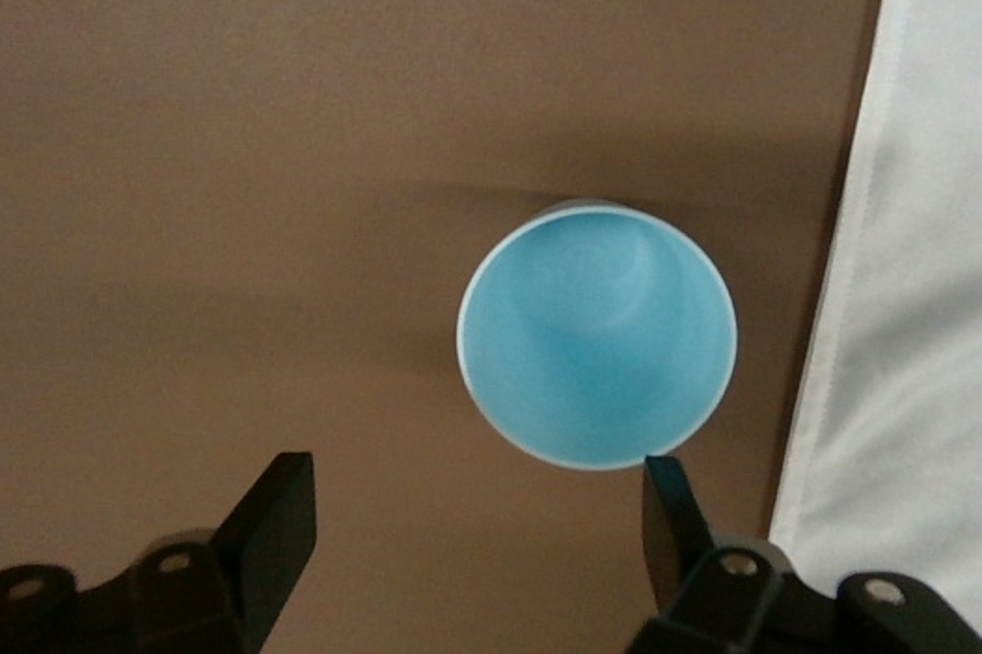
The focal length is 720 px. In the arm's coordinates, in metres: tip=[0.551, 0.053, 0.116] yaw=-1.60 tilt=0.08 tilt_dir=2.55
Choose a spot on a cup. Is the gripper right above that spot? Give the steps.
Cup: at (597, 317)
Where the gripper would land: (493, 427)
Gap right in the picture ≈ 0.034 m
Gap up in the picture ≈ 0.011 m
Picture right, in the arm's axes = (cos(yaw), sin(yaw)) = (cos(-1.60), sin(-1.60)) = (-0.029, -1.000)
Picture up, in the arm's axes = (-sin(yaw), cos(yaw)) = (1.000, -0.029)
Move = gap right × picture right + gap up × picture up = 0.034 × (-0.029, -1.000) + 0.011 × (1.000, -0.029) = (0.010, -0.034) m
New position = tip + move = (0.551, 0.053) + (0.010, -0.034) = (0.561, 0.019) m
Distance to move = √(0.010² + (-0.034)²) = 0.035 m
Lined up (within 0.02 m)? 0.035 ≥ 0.02, so no
